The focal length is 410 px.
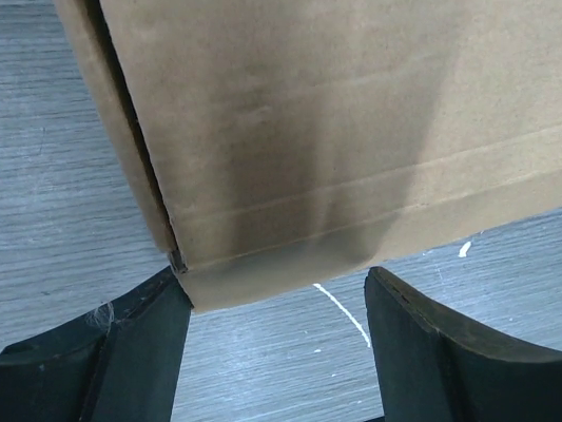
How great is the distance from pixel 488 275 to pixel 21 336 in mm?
229

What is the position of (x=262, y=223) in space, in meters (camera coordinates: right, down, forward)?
(-0.006, 0.004, 0.126)

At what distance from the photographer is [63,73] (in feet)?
0.436

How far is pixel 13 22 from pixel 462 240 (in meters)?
0.204

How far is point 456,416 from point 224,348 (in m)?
0.144

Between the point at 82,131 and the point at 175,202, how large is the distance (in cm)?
5.5

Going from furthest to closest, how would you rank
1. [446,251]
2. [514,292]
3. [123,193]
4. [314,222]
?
[514,292] > [446,251] > [123,193] > [314,222]

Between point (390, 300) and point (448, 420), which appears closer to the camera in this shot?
point (448, 420)

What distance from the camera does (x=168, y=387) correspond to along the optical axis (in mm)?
115

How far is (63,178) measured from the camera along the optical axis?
0.146 m

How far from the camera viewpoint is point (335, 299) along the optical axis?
20.3 centimetres

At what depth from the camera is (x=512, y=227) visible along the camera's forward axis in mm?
214

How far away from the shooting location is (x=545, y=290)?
9.59 inches

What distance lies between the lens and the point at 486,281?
0.743 ft

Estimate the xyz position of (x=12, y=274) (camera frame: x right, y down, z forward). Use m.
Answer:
(-0.103, 0.024, 0.156)

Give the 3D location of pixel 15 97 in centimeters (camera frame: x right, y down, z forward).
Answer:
(-8.5, -3.6, 13.2)

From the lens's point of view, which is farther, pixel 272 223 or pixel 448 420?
pixel 272 223

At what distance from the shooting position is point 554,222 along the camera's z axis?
22.1 centimetres

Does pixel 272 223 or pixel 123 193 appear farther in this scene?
pixel 123 193

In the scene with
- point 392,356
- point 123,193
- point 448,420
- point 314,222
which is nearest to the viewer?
point 448,420

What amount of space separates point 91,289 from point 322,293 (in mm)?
103

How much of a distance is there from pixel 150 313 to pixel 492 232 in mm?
181

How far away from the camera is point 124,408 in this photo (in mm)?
84
